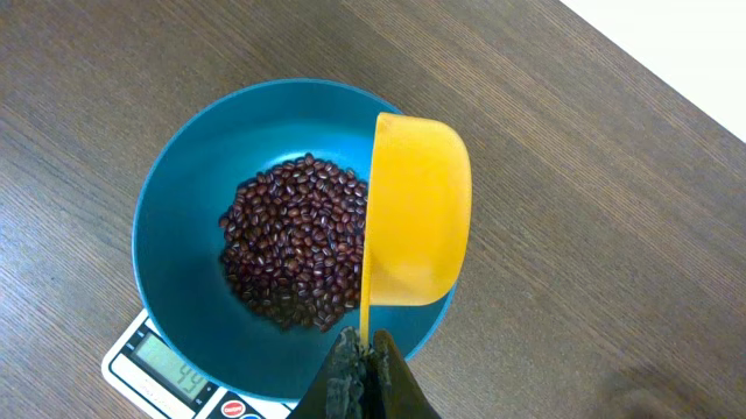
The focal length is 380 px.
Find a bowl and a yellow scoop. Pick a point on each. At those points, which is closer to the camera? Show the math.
Bowl: pixel (286, 118), depth ≈ 23.5 cm
Yellow scoop: pixel (421, 170), depth ≈ 10.3 cm
Comparison: 10.3 < 23.5
Closer: yellow scoop
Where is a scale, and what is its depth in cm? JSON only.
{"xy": [146, 371], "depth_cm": 25.1}
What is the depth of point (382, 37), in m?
0.334
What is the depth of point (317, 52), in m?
0.324
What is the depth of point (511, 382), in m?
0.293
